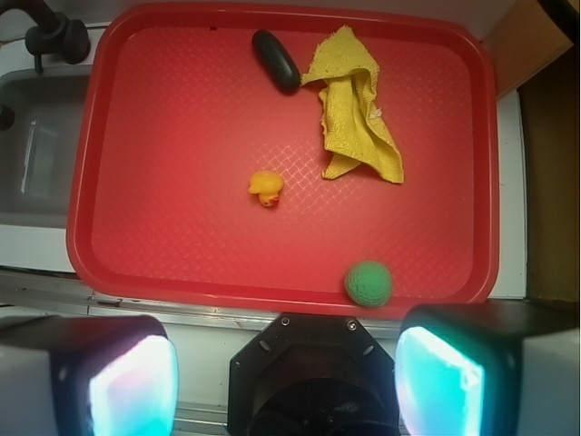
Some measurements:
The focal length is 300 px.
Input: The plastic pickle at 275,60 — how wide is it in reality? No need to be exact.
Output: 27 mm.
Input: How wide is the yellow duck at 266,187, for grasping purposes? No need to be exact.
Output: 29 mm.
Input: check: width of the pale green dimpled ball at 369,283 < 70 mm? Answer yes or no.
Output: Yes.
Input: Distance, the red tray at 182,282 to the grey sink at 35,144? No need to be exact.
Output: 228 mm.
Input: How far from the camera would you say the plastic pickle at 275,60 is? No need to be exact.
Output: 292 mm.
